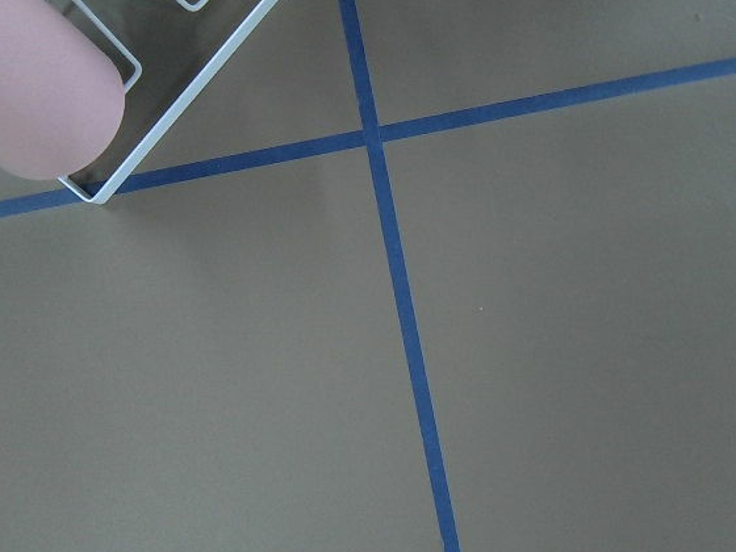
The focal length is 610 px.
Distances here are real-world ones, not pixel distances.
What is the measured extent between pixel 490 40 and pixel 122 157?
0.23 metres

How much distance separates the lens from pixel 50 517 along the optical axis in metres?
0.38

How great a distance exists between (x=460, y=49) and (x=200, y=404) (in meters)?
0.27

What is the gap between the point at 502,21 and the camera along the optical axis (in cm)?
36.9

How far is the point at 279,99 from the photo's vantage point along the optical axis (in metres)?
0.37

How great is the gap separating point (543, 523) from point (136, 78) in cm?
36.6

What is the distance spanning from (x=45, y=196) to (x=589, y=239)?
0.33 meters

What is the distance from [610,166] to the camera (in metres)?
0.37

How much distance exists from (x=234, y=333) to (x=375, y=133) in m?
0.15

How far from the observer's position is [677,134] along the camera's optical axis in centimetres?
36.5

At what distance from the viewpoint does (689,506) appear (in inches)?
14.39

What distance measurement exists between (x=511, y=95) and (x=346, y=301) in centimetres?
16.0

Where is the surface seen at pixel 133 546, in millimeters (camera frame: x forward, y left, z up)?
(378, 144, -167)

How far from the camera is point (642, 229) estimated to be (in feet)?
1.20

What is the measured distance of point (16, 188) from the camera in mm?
380

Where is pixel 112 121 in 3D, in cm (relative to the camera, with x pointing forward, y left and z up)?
(31.1, 12.8, 7.7)

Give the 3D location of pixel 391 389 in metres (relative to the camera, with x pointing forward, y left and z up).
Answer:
(0.372, -0.014, -0.070)

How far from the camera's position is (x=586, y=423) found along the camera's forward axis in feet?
1.21
